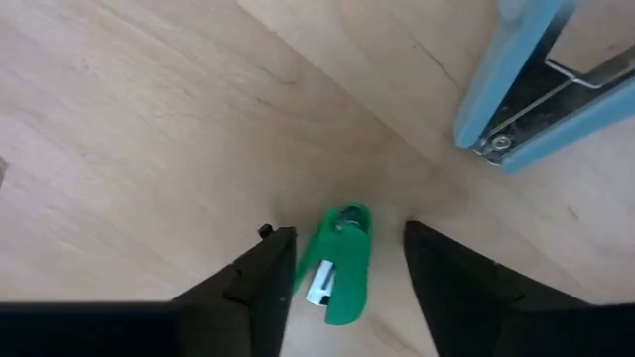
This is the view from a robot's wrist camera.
<question>alignment move for the green remover at pixel <338, 267>, in cm? Answer in a sentence.</question>
<answer>Getting the TCP in line with the green remover at pixel <338, 267> takes 0.4 centimetres left and 0.7 centimetres down.</answer>
<question>Tell me the distance from the viewpoint to the green remover at pixel <338, 267>. Give it in cm. Answer in a sentence.</question>
<answer>The range from the camera to the green remover at pixel <338, 267> is 10.4 centimetres.</answer>
